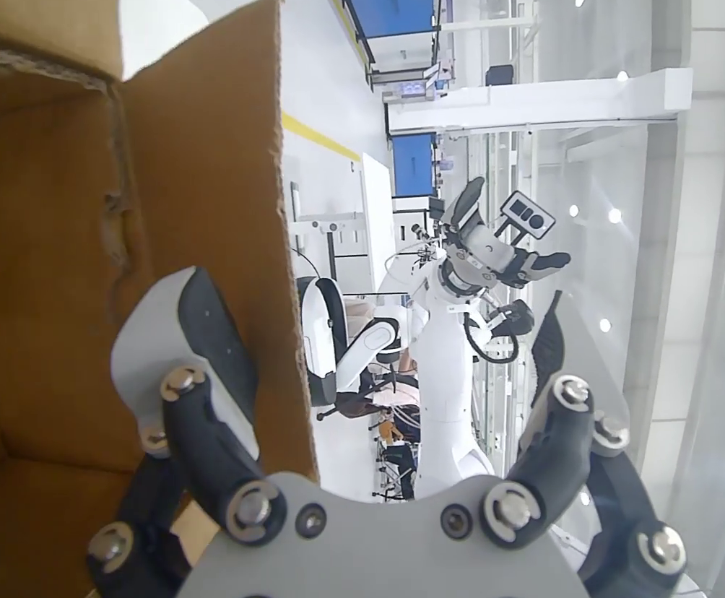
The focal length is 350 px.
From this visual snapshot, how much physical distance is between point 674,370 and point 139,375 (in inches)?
238.09

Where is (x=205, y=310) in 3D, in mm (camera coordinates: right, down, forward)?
(-46, 3, 102)

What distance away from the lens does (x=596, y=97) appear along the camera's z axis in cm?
406.8

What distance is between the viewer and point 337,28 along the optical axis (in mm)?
3331

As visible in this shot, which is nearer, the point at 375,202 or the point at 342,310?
the point at 375,202

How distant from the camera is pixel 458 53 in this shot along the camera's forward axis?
4.963 meters

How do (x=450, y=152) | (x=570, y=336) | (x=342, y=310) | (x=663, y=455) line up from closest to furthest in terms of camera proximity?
(x=570, y=336) → (x=342, y=310) → (x=663, y=455) → (x=450, y=152)

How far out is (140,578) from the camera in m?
0.068

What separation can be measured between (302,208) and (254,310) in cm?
259.5

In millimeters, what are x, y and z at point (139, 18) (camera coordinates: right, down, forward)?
(-240, -299, 345)

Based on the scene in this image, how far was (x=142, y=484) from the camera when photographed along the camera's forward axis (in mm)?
82

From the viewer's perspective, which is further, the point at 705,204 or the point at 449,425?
the point at 705,204

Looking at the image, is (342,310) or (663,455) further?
(663,455)

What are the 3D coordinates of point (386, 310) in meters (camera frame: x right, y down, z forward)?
(0.144, 0.063, 2.013)

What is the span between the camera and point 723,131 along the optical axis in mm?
3293

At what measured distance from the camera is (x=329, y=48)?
315.2 cm

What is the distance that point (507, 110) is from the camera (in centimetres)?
461.6

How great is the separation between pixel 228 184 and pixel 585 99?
5659 mm

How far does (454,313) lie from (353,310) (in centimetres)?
211.7

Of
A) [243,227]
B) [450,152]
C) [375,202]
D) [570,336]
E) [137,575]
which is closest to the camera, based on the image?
[137,575]

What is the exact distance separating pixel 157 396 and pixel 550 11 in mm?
6303

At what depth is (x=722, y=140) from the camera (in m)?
3.329

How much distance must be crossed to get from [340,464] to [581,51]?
6.149 metres
